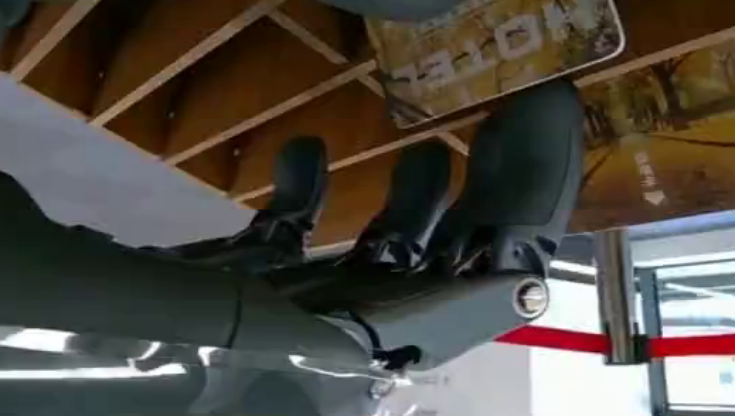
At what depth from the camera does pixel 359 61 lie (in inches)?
6.26

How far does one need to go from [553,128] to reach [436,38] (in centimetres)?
3.6

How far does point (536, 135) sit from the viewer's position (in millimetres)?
121

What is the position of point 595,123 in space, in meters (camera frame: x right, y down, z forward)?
(0.063, -0.023, 0.162)

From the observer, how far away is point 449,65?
138 mm

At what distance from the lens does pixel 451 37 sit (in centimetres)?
13.7

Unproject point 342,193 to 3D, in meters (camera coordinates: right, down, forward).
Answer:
(-0.009, -0.006, 0.236)

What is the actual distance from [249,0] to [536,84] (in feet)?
0.241

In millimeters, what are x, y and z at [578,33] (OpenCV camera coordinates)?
(42, -35, 117)

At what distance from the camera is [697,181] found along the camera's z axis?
0.146 metres

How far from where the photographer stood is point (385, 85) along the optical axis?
149mm

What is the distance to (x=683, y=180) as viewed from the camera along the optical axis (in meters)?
0.149

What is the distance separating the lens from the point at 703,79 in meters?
0.142

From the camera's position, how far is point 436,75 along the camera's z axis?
14.0 centimetres
